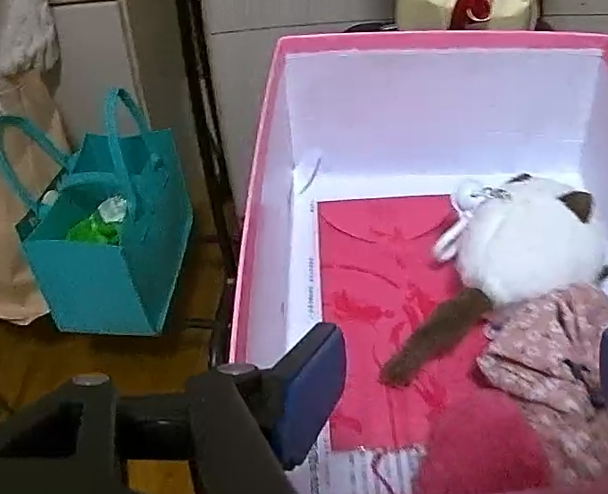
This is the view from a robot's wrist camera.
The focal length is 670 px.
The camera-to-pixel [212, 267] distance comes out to 134 cm.
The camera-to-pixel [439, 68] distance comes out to 39 cm.
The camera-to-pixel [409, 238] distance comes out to 40 cm.
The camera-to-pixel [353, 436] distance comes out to 31 cm.
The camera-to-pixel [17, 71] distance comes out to 107 cm.
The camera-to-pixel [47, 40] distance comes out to 111 cm.
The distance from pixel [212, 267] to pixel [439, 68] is 99 cm.
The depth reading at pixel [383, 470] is 29 cm.
